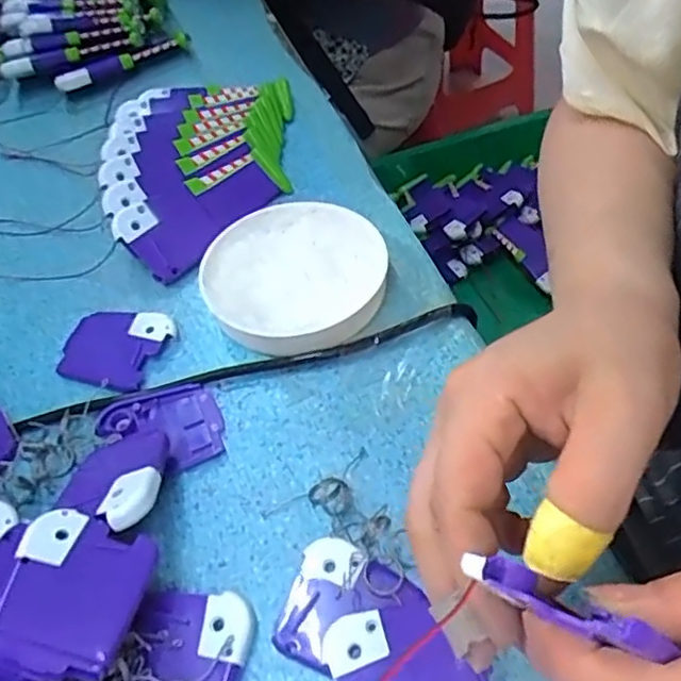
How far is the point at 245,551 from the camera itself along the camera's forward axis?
0.297 m

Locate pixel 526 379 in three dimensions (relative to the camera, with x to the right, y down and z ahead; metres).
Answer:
(0.059, 0.012, 0.202)

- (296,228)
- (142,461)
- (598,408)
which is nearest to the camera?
(598,408)

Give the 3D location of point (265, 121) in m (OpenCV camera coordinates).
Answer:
(-0.053, -0.154, 0.447)

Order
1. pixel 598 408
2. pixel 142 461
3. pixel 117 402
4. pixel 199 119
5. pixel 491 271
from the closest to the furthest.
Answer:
pixel 598 408 < pixel 142 461 < pixel 117 402 < pixel 199 119 < pixel 491 271

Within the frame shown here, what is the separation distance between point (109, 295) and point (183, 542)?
17.2cm

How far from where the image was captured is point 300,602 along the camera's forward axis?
27.9cm

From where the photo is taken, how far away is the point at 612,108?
12.40 inches

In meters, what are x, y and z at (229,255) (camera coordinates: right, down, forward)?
(-0.067, -0.051, 0.381)

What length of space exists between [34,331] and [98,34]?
30.6 centimetres

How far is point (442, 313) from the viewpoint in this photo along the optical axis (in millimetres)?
358

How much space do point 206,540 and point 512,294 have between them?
1.727 ft

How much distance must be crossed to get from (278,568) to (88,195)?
299mm

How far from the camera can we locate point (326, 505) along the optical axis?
0.972 feet

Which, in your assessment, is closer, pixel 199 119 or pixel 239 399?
pixel 239 399

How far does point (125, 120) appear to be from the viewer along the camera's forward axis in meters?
0.450

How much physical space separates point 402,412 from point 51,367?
0.678 feet

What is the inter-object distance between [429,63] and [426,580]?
29.63 inches

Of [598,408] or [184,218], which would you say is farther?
[184,218]

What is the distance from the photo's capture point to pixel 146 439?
1.046 feet

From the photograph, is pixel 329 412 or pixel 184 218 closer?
pixel 329 412

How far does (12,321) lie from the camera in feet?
1.303

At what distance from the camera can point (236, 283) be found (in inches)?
14.62
